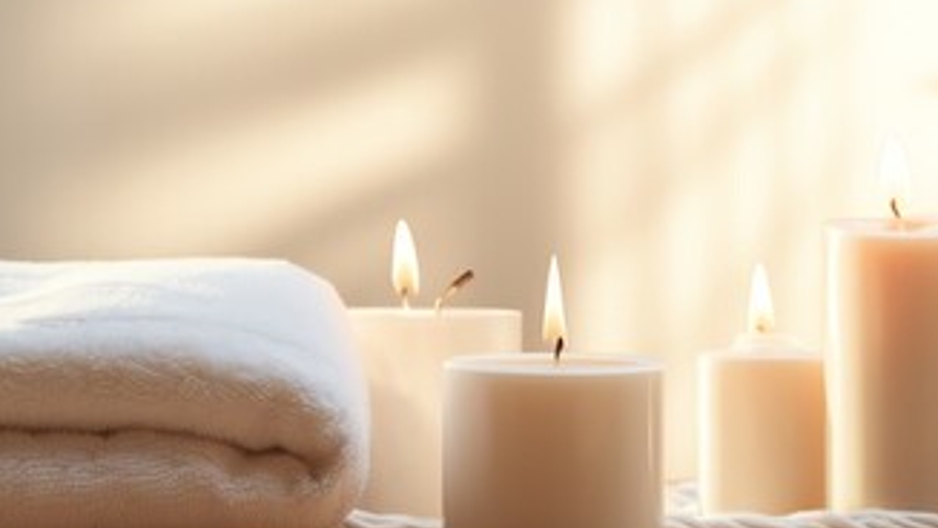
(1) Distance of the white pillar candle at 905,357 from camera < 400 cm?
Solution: yes
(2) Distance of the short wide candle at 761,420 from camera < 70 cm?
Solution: no
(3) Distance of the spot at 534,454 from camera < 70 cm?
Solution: no
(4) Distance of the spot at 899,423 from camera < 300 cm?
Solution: yes
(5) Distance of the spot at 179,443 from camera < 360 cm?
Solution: yes
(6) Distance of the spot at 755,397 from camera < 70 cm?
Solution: no
